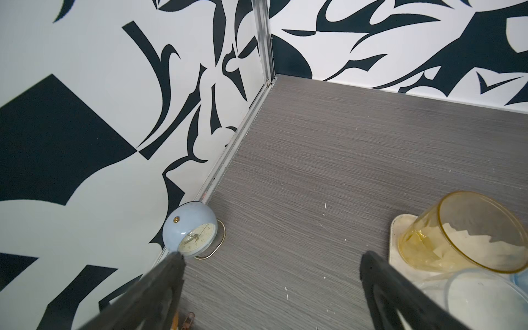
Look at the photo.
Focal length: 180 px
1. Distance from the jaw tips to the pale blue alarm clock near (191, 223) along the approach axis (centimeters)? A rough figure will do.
It's 16 centimeters.
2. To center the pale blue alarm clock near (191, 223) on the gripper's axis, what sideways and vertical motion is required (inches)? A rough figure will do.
You'd move 5 inches left and 5 inches down.
